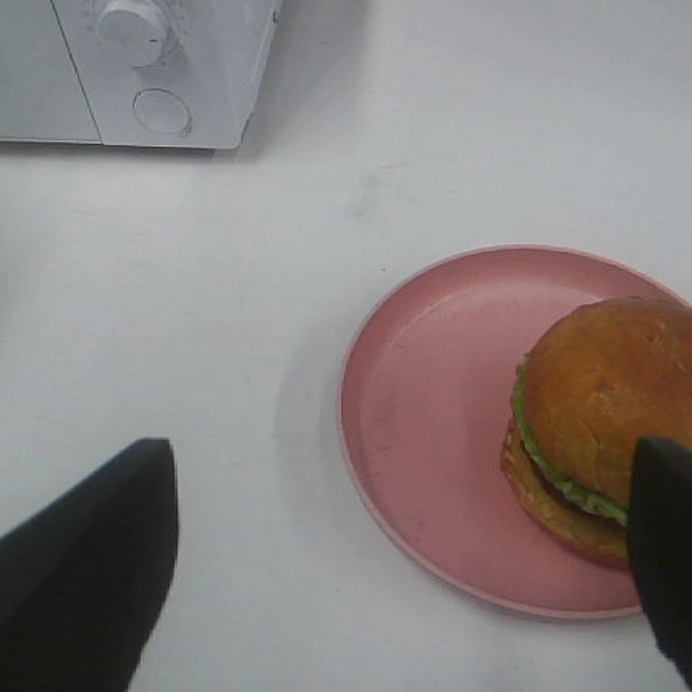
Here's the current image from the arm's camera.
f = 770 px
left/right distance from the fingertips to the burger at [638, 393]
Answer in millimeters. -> Right by 94 mm
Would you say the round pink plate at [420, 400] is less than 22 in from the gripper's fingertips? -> Yes
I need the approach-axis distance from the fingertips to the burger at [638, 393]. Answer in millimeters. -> 162 mm
